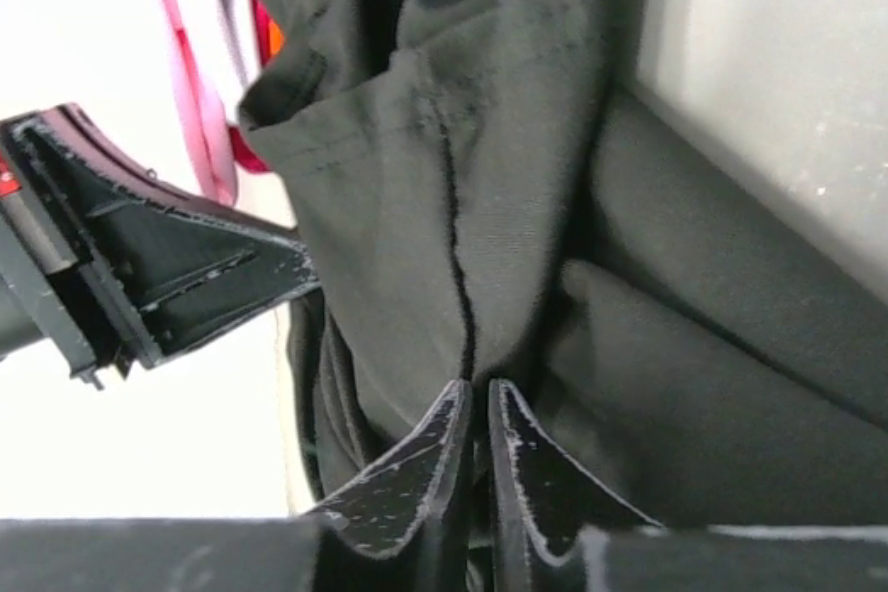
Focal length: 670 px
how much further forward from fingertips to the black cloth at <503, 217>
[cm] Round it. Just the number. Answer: 2
